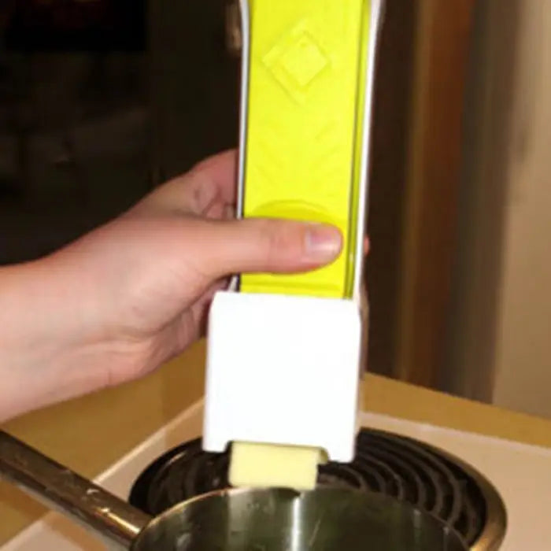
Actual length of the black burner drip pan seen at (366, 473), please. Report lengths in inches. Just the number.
7.3
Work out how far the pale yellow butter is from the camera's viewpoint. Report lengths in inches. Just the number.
26.3
